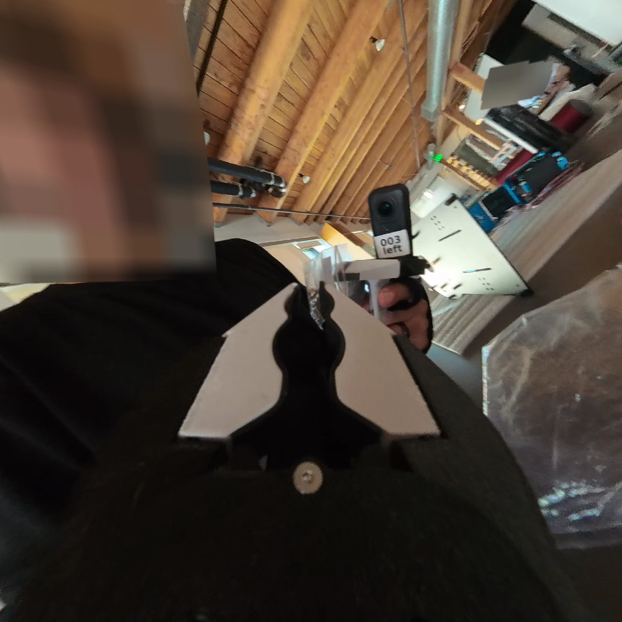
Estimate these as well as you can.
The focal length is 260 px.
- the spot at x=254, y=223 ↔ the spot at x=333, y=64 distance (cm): 221
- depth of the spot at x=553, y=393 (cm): 16
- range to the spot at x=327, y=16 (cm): 280
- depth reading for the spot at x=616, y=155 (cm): 32
